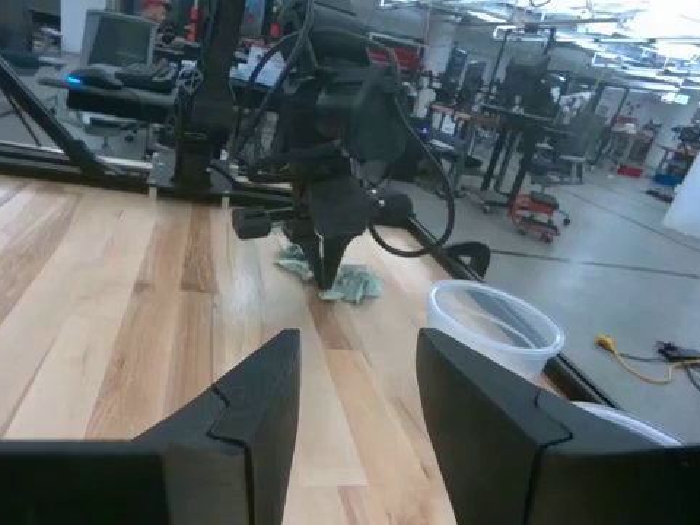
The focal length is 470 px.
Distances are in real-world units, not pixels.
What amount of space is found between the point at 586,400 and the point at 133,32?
2.875m

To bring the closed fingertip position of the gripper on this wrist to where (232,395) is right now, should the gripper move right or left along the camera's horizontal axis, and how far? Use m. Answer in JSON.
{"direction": "left", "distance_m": 0.020}

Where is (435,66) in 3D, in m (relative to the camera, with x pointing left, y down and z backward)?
(-0.809, -1.879, -4.602)

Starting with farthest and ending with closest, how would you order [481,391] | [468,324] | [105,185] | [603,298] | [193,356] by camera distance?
[603,298] → [105,185] → [468,324] → [193,356] → [481,391]

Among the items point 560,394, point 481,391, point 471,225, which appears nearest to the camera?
point 481,391

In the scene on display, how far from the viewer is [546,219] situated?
436.2 cm

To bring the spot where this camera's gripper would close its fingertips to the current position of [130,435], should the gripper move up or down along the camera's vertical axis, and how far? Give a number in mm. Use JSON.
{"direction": "down", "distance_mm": 89}

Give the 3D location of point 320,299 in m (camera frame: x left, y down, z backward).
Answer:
(0.033, 0.040, -0.510)

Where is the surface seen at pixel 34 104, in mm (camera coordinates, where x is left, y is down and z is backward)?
(422, -212, -598)

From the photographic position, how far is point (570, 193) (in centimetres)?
487.1

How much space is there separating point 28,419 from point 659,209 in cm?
567.8

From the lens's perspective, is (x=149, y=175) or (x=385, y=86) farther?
(x=149, y=175)

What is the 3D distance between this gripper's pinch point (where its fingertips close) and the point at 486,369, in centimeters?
3.4

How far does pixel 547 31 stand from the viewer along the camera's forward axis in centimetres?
443.7

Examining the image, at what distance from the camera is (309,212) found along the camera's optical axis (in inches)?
17.35

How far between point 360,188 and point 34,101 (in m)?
0.487

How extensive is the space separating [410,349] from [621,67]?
5165 millimetres

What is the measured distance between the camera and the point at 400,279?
2.003 ft

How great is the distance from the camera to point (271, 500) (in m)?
0.073

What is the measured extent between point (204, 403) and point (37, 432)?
0.272 m

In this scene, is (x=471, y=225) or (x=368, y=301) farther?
(x=471, y=225)

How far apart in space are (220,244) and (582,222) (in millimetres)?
4784

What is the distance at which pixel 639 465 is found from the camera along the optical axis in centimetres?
4.4

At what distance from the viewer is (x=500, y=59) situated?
4561mm

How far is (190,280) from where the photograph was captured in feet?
1.569

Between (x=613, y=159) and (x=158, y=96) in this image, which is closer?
(x=158, y=96)

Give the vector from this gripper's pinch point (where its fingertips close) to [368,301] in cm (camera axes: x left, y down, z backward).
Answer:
(-1.7, 2.4, -42.5)
